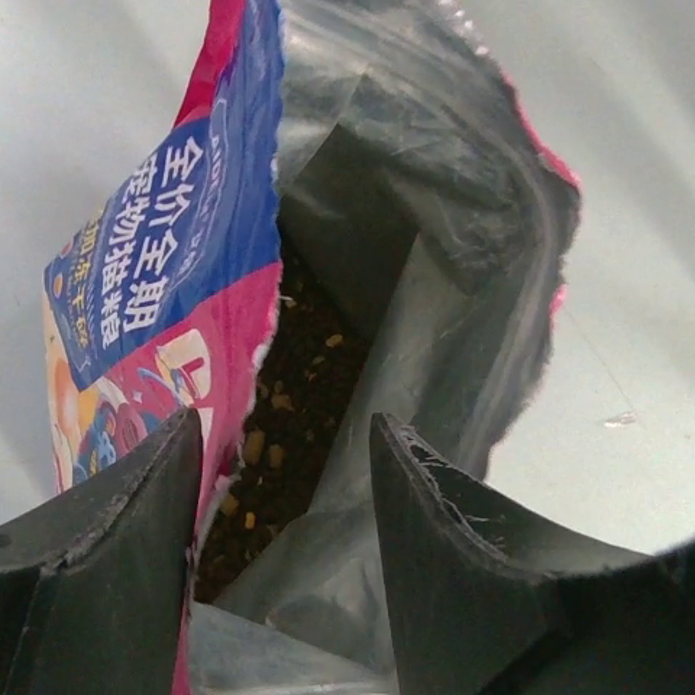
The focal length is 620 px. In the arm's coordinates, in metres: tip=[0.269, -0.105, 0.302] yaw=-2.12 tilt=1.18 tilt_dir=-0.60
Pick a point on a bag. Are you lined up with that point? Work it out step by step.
Bag: pixel (432, 199)
Where the gripper would land if it went straight down: (238, 489)
Offset right in the image ≈ 0.066 m
Offset up in the image ≈ 0.099 m
Image right, in the arm's axes = (cos(yaw), sin(yaw)) = (cos(-2.12), sin(-2.12)) = (-0.522, -0.853)
Image up, in the arm's axes = (-sin(yaw), cos(yaw)) = (0.853, -0.522)
Move = offset right × image right + offset up × image up = 0.066 × (-0.522, -0.853) + 0.099 × (0.853, -0.522) = (0.050, -0.108) m
Target = tip + move = (0.269, -0.105) + (0.050, -0.108) = (0.319, -0.213) m
Length of the move = √(0.050² + (-0.108)²) = 0.119 m
Lined up (within 0.02 m)? 0.119 ≥ 0.02, so no
